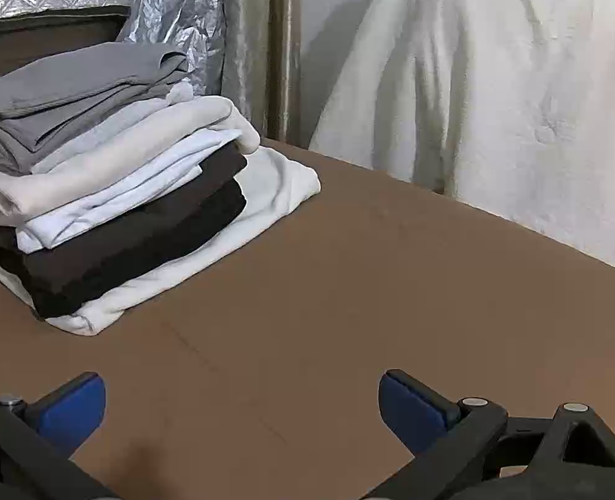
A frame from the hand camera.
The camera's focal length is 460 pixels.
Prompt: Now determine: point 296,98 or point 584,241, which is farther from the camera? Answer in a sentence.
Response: I think point 296,98.

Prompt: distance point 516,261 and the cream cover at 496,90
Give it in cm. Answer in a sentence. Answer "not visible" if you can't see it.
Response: It comes to 44.5 centimeters.

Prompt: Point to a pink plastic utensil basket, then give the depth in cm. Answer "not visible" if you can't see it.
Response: not visible

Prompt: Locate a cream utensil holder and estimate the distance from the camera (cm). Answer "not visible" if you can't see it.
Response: not visible

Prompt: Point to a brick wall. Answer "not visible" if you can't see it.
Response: not visible

